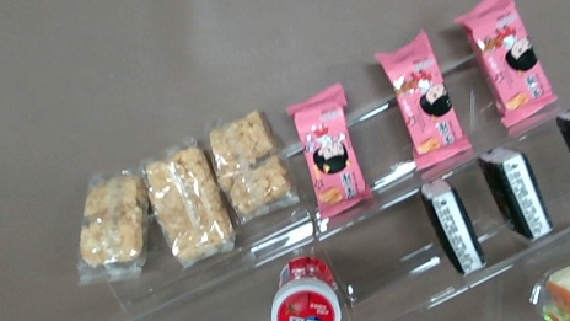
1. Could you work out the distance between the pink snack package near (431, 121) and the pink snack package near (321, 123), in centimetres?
Somewhere around 10.8 cm.
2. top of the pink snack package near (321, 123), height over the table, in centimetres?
Its top is 6.6 cm up.
